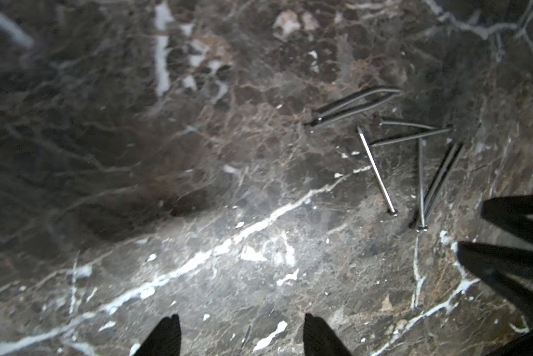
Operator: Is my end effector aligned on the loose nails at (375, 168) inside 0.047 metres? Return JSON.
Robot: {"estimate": false}
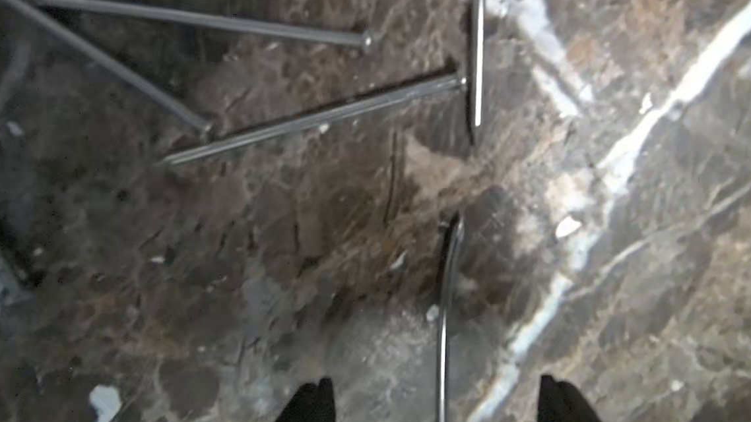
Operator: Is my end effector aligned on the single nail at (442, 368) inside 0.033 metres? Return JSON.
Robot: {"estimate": true}
